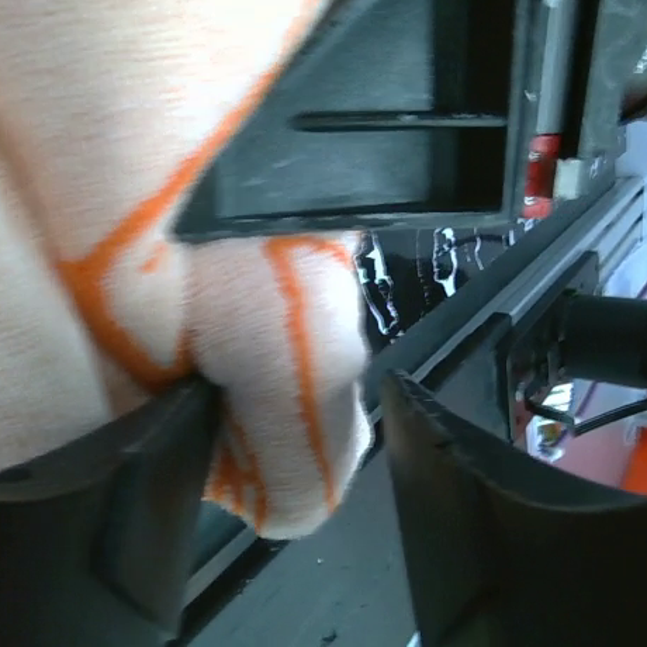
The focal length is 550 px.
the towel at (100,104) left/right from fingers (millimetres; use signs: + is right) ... -34
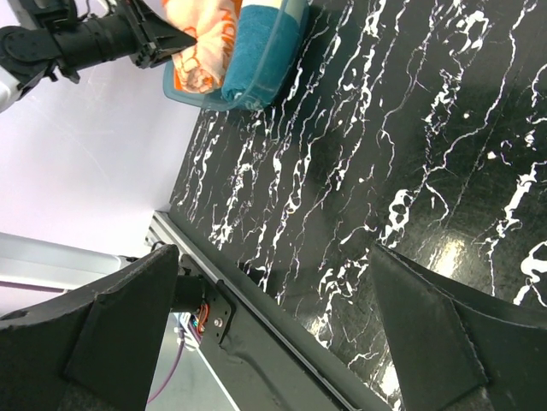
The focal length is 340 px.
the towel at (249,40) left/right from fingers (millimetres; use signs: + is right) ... -36
